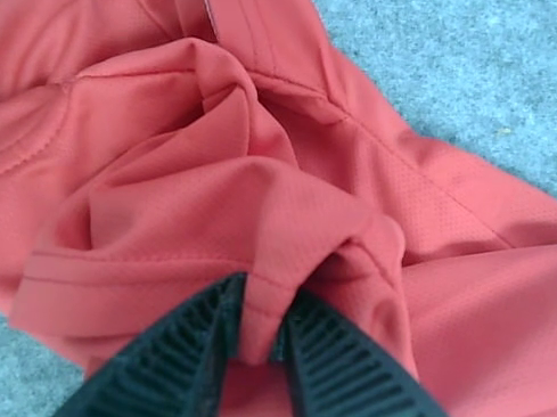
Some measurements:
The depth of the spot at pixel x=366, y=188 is 152 millimeters.
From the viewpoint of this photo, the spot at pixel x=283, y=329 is 120 millimeters away.
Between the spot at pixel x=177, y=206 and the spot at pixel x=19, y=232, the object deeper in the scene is the spot at pixel x=19, y=232.
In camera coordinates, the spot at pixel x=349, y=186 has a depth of 154 millimeters.
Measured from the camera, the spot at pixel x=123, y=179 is 154 millimeters away.
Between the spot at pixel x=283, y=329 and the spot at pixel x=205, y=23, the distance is 99 millimeters.
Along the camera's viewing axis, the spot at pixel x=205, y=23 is 162 millimeters out.
